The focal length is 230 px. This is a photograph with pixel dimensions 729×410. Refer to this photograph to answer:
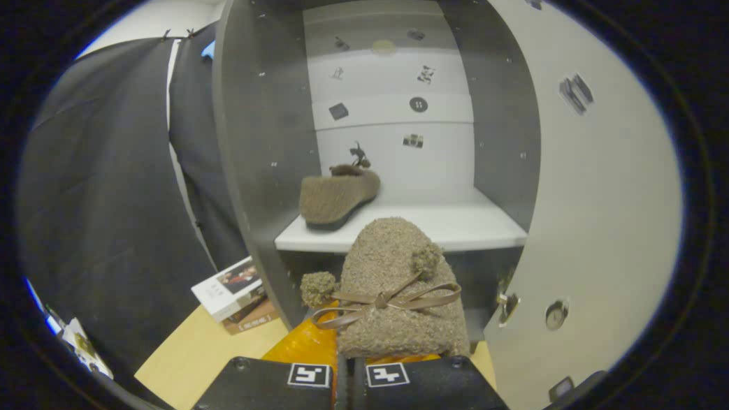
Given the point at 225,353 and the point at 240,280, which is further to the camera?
the point at 240,280

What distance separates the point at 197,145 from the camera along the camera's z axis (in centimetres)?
67.9

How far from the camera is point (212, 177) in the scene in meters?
0.720

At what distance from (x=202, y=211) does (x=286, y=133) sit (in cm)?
70.7

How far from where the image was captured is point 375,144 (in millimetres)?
464

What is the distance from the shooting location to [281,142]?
1.092ft

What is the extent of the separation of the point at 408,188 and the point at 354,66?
1.116 feet

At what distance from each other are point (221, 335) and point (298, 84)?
0.722 m

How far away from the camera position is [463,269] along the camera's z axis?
47.4 cm

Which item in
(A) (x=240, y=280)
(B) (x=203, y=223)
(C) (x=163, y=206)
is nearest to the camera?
(A) (x=240, y=280)

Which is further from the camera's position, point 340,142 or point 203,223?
point 203,223

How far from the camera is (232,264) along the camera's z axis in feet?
2.774

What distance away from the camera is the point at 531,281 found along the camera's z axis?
0.216m

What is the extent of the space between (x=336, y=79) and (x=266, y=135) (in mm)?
248

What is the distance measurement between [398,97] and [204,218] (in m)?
0.889

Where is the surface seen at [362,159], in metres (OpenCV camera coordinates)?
(-0.004, -0.113, 0.479)

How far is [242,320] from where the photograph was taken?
436mm

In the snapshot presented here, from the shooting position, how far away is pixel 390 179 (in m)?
0.489

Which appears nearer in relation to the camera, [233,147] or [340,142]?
[233,147]

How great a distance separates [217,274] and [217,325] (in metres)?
0.179

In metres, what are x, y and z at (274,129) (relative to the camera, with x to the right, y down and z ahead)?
(-0.137, -0.137, 0.313)

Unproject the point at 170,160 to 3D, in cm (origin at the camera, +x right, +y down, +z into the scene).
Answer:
(-78.7, -22.7, 64.4)

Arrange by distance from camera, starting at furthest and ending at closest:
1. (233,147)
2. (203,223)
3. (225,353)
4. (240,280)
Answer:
(203,223) → (240,280) → (225,353) → (233,147)
